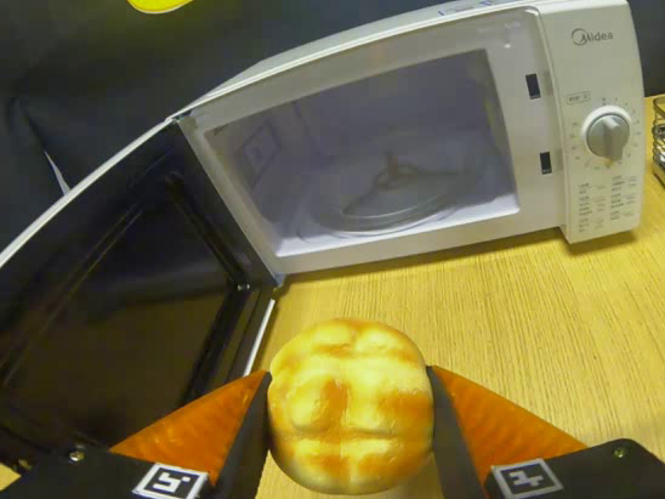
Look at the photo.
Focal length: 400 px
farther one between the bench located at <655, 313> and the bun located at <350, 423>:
bench
